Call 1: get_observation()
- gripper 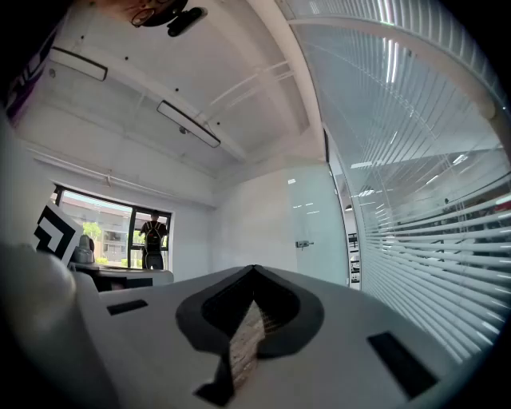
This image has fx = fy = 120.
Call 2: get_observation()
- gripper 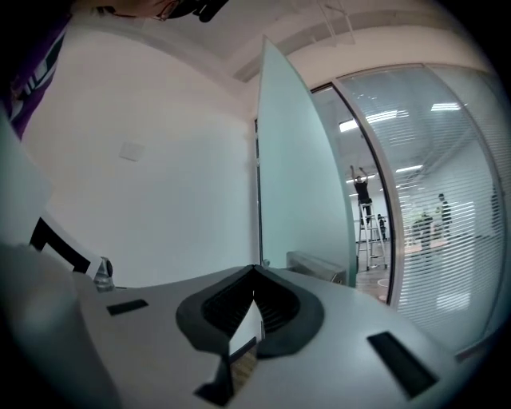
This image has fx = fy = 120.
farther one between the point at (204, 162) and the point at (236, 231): the point at (236, 231)
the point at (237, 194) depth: 0.92 m
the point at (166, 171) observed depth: 0.53 m
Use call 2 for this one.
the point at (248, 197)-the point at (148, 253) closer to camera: the point at (148, 253)
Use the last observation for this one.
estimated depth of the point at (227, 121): 0.95 m
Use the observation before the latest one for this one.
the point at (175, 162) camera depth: 2.62 m
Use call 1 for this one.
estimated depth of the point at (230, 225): 2.87 m
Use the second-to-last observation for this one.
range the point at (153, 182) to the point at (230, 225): 2.01 m
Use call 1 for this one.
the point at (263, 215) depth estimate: 2.47 m
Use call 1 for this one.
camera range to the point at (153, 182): 2.08 m
